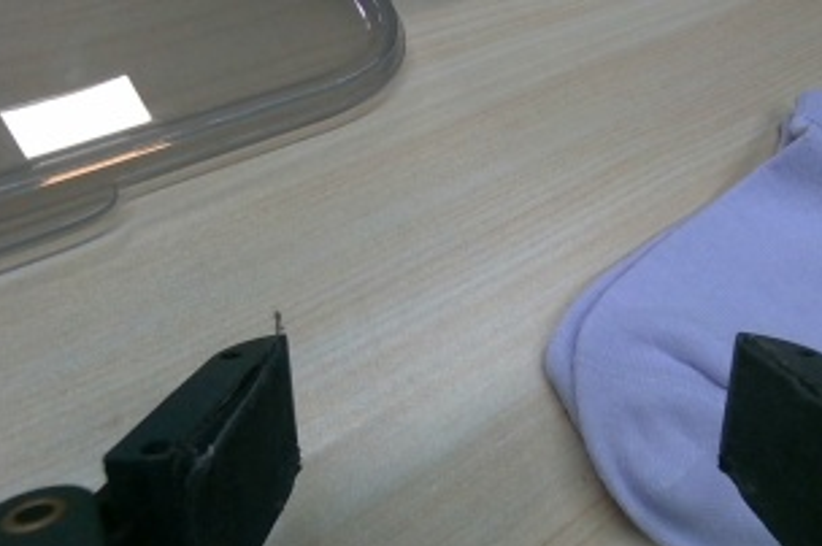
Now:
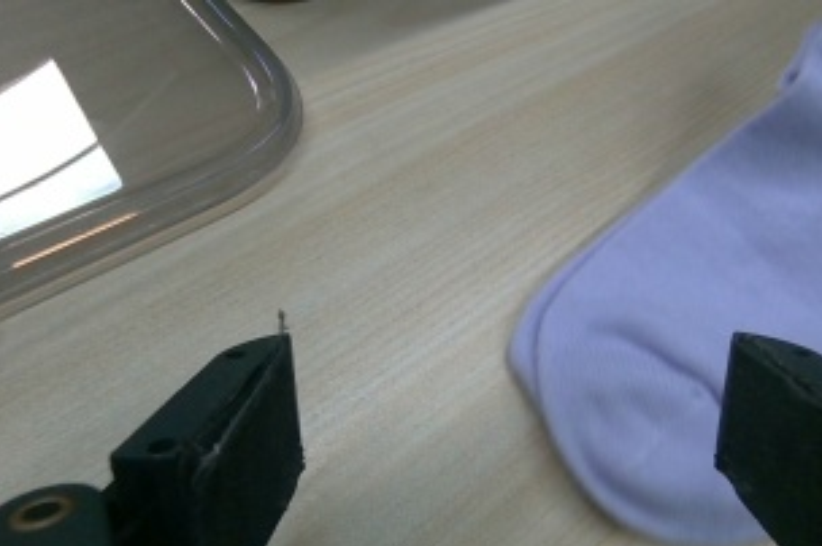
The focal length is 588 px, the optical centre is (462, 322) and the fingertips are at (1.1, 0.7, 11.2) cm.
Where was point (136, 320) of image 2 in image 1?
[248, 211]
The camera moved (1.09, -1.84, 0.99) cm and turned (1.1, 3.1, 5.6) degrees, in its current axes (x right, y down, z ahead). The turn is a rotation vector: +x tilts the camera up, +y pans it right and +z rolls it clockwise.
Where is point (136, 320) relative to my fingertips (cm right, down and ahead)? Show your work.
In image 1: (248, 211)
Lens distortion: small
Corrected for the turn = (248, 211) rotated by (-1.1, -3.1, -5.6) degrees = (202, 244)
Shift in y = 244 − 320 = -76 px
Pixels from centre = 244 − 322 = -78 px
Depth = (focal length × move down − pixels from centre × move ahead) / shift = (588 × (-1.84) − (-78) × 0.99) / (-76) = (-1081.92 − (-77.22)) / (-76) = -1004.7 / (-76) = 13.2 cm
Right of the camera = (x − centre x) × depth / focal length = (136 − 462) × 13.2 / 588 = -7.3 cm
Down from the camera = (y − centre y) × depth / focal length = (320 − 322) × 13.2 / 588 = 0.0 cm
Offset = (right, down, depth) − fingertips = (-7.3, 0.0, 13.2) − (1.1, 0.7, 11.2) = (-8.4, -0.7, 2.0) cm
Between the fingers? no
